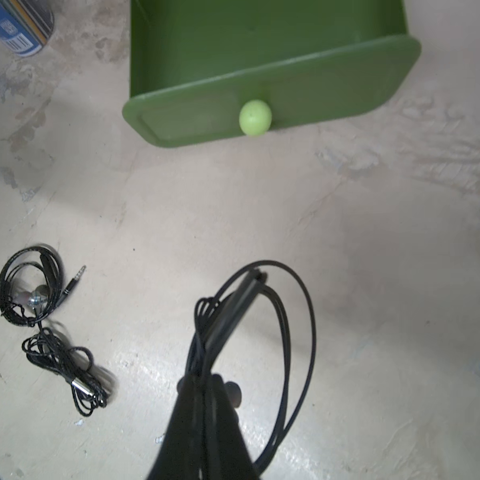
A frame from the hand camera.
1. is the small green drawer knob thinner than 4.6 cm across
Yes
